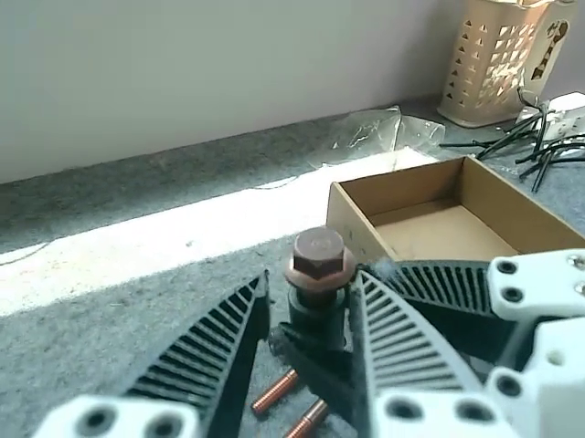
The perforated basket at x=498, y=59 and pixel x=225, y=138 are 37.1 centimeters apart.
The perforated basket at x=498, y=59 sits 54.2 centimeters from the camera.
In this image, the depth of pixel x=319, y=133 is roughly 53.9 centimeters.
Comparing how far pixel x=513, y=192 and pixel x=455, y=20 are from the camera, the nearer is pixel x=513, y=192.
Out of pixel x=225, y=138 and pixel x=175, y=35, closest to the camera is pixel x=175, y=35.
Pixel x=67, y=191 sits 42.5 centimeters from the camera.
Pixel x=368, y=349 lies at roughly 8.6 centimeters from the camera.
